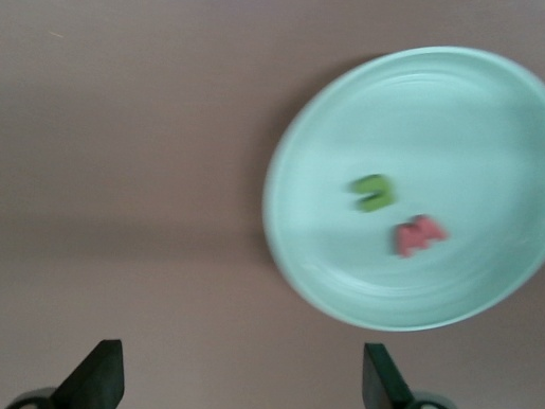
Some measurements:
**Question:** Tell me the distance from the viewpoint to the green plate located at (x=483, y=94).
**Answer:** Approx. 0.253 metres.

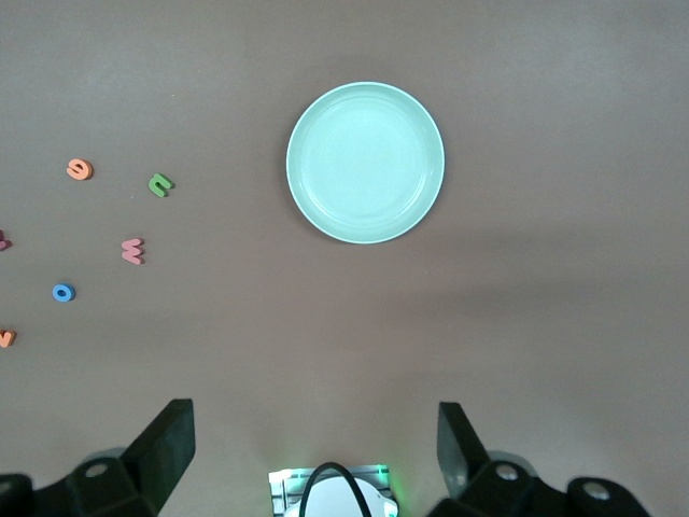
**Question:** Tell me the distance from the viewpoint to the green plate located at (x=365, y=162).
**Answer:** Approx. 0.538 metres.

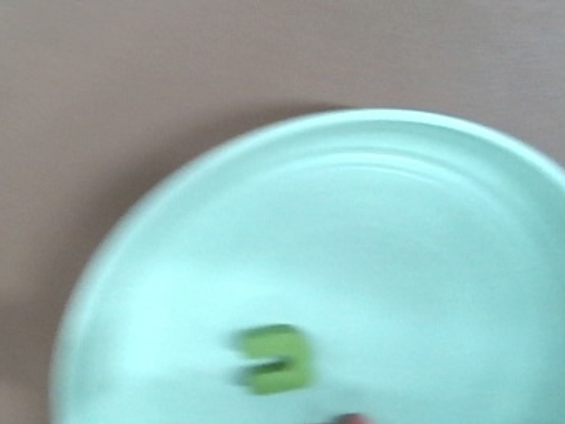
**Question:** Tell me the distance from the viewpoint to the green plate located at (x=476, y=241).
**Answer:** Approx. 0.229 metres.

